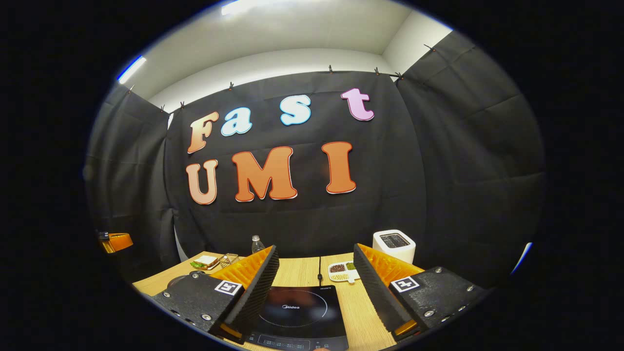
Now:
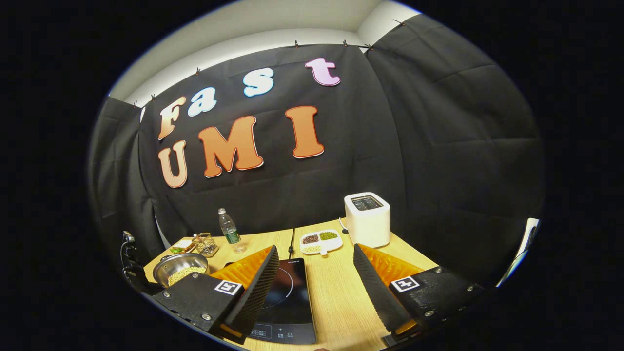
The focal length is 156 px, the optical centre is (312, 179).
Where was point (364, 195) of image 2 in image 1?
[392, 233]
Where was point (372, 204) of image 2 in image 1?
[399, 242]
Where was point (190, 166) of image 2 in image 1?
[221, 187]
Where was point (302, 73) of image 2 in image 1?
[338, 104]
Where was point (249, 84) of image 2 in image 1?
[286, 111]
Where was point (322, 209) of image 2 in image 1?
[349, 242]
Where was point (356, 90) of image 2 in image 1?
[388, 126]
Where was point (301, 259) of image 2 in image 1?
[332, 286]
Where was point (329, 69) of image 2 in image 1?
[364, 102]
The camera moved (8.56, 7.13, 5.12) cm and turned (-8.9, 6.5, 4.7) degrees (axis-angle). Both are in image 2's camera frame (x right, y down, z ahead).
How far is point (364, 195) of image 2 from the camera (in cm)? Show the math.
Same point in image 1: (392, 233)
Lens distortion: too large to triangulate
Depth ≈ 57.9 cm
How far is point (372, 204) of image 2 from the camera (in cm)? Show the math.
Same point in image 1: (399, 242)
Lens distortion: too large to triangulate
Depth ≈ 47.3 cm
